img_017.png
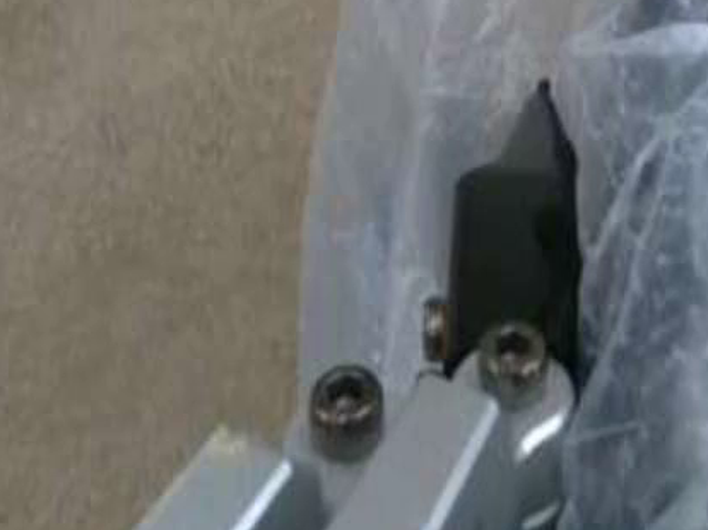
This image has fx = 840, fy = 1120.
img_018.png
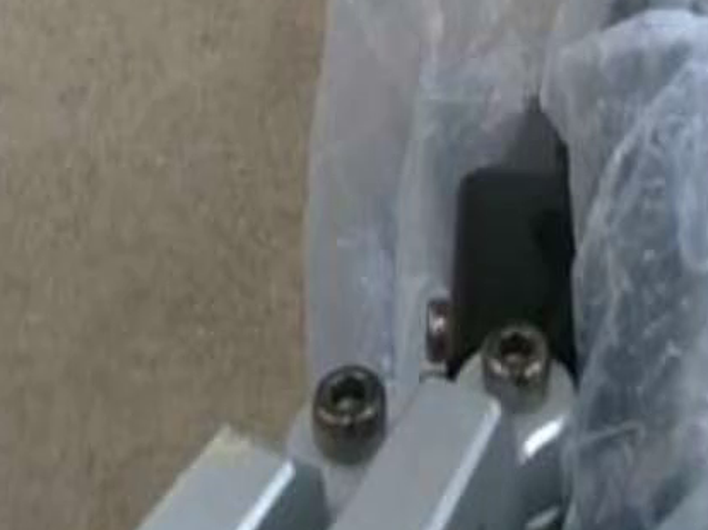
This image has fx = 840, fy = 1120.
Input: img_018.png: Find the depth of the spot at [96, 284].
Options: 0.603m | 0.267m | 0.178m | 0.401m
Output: 0.401m
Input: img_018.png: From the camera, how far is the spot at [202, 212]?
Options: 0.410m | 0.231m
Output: 0.410m
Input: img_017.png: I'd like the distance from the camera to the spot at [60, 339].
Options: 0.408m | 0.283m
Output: 0.408m
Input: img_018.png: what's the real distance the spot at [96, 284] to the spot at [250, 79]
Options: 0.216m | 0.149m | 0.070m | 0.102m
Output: 0.102m
